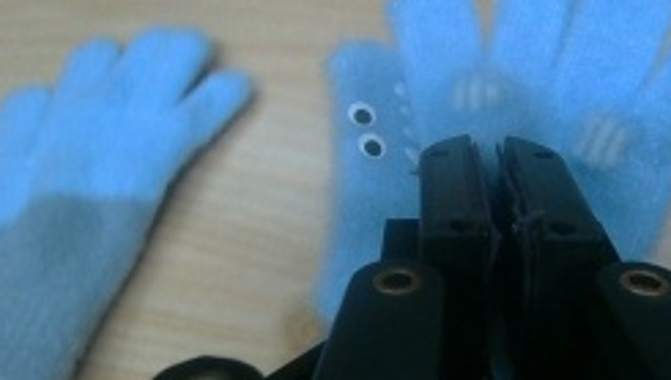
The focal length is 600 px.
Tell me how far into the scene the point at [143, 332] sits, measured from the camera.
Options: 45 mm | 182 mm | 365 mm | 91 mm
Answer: 182 mm
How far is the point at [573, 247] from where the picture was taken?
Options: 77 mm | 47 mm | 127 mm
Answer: 77 mm
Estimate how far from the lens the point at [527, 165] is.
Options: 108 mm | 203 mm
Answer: 108 mm
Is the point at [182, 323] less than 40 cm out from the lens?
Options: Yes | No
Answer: Yes
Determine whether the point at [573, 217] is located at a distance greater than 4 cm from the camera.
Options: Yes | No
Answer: Yes
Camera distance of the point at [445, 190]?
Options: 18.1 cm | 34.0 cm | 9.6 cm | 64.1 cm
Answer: 9.6 cm
